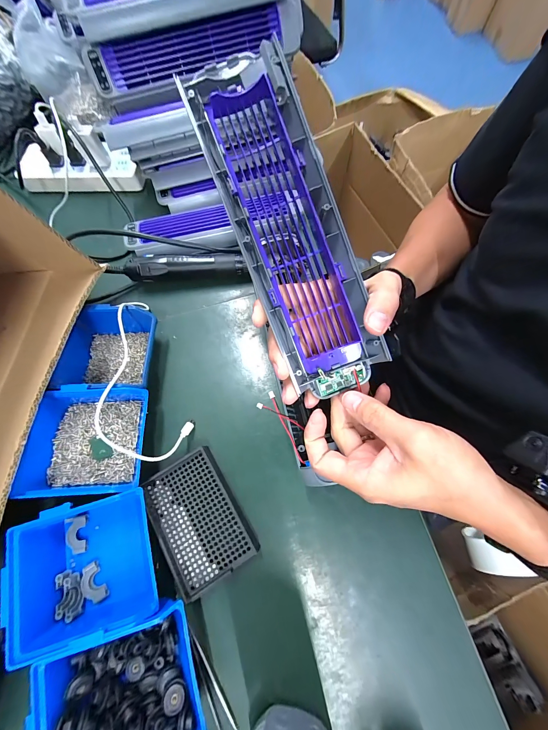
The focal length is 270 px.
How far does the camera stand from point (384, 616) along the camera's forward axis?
29.1cm

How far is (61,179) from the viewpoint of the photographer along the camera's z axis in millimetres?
494

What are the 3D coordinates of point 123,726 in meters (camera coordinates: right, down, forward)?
(-0.140, 0.339, 0.250)

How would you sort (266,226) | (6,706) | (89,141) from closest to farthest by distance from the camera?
1. (266,226)
2. (6,706)
3. (89,141)

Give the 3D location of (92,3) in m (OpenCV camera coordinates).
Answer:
(-0.228, -0.454, 0.336)

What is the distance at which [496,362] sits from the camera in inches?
10.74

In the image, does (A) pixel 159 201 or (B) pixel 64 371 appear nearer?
(B) pixel 64 371

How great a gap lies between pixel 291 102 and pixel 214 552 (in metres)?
0.44

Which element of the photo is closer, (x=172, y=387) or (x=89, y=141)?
(x=172, y=387)

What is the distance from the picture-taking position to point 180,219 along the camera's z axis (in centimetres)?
45.6

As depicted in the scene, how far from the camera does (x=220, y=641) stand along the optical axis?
28.8cm

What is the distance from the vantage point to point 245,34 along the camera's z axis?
1.277 feet

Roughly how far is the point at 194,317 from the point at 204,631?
0.39 m

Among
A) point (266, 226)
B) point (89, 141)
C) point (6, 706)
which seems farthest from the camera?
point (89, 141)

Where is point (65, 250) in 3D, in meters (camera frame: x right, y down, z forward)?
(-0.254, -0.139, 0.326)

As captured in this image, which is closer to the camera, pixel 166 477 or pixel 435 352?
pixel 166 477

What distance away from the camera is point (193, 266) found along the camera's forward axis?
40.8 cm

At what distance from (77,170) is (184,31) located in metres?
0.30

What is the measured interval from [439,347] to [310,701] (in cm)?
42.9

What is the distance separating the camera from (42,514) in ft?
0.89

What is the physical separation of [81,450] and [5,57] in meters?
0.74

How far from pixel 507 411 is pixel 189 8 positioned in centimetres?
63.2

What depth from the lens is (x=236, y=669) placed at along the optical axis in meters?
0.28
